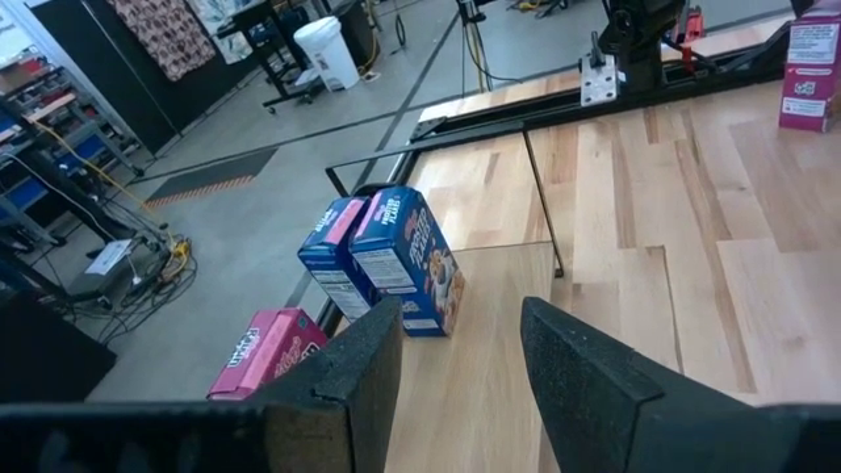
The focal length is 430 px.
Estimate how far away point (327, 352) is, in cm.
7.4
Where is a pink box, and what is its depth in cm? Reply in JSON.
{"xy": [284, 337], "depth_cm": 28.5}
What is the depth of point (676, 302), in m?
0.374
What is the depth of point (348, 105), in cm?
389.1
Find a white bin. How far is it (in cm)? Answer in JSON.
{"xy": [319, 40], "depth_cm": 391.5}
